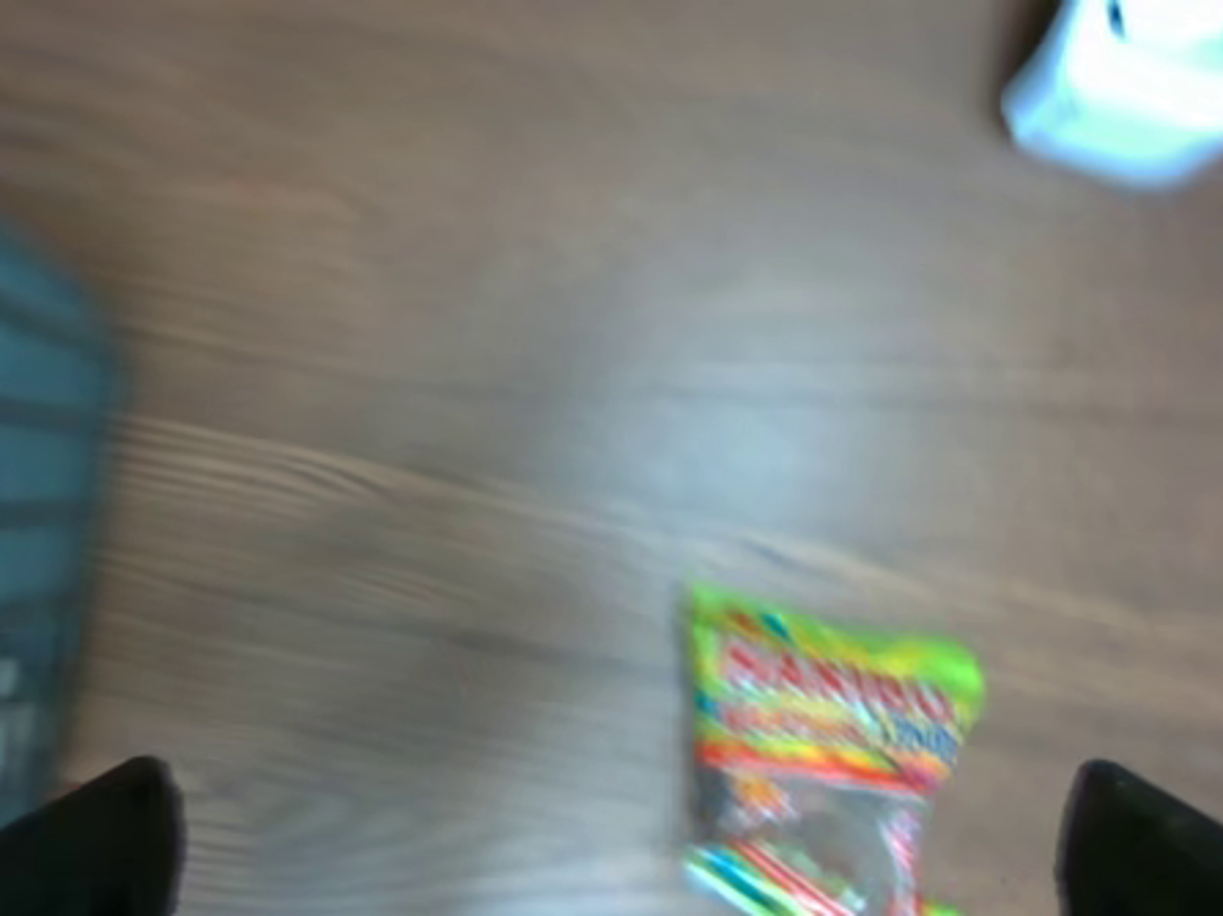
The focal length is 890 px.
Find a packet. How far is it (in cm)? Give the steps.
Location: (840, 708)
Edge pixels: (701, 783), (940, 785)
Size in pixels = √((940 − 701)² + (785 − 783)²) = 239 px
Real size ≈ 12.0 cm
Distance from the camera = focal length × real size ÷ size in pixels = 890 × 12.0 ÷ 239 = 44.7 cm
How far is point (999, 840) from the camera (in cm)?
44.5
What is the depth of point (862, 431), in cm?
44.3
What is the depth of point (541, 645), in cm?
43.3
